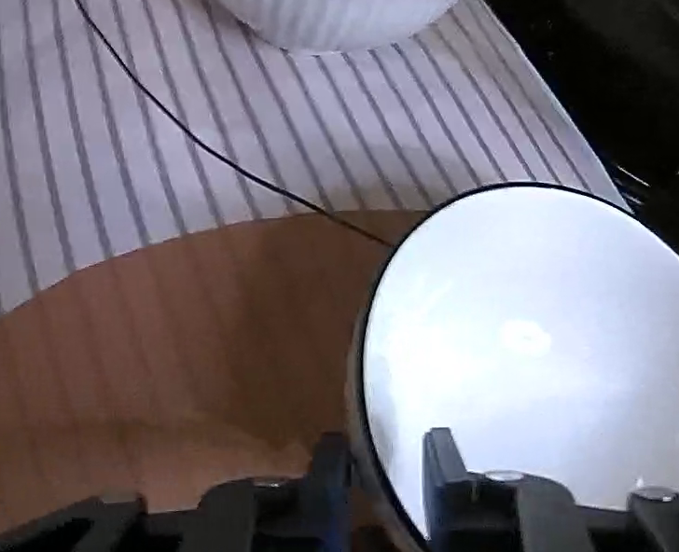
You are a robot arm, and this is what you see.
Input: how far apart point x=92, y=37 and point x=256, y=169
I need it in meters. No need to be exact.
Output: roughly 0.09 meters
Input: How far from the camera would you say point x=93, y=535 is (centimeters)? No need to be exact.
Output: roughly 8 centimeters
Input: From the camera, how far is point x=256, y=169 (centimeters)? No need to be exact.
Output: roughly 24 centimeters
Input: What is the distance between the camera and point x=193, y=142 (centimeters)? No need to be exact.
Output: roughly 24 centimeters
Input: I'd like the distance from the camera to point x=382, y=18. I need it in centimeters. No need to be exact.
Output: roughly 23 centimeters
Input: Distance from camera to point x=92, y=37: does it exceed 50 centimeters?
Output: no
